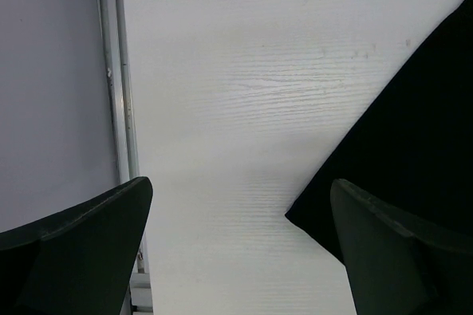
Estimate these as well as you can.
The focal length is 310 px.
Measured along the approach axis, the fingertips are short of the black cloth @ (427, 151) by 9.6 cm.
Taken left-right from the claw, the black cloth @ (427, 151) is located 16.5 cm to the right.
